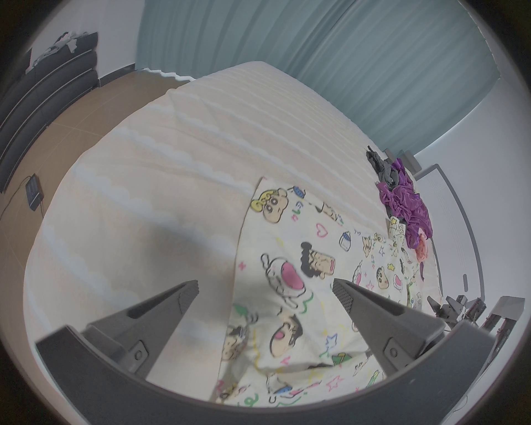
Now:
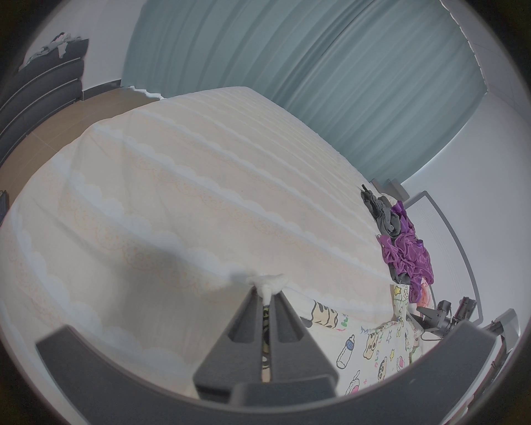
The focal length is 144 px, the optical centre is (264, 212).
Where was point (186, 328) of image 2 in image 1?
[255, 176]
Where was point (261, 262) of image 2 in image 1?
[288, 161]
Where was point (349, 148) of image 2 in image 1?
[361, 116]
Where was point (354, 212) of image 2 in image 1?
[355, 160]
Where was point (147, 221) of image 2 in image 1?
[230, 135]
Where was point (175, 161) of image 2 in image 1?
[234, 112]
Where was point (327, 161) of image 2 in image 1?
[335, 124]
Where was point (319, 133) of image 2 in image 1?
[331, 102]
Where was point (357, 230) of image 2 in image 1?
[355, 171]
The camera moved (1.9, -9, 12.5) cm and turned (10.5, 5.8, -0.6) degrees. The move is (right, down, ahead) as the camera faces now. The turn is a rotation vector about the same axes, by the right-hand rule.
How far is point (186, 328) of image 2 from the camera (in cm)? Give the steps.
Match in image 1: (255, 176)
Lens distortion: too large to triangulate
Depth by eye: about 7.1 cm
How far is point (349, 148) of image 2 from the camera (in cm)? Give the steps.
Match in image 1: (361, 116)
Lens distortion: too large to triangulate
Depth by eye: about 119.4 cm
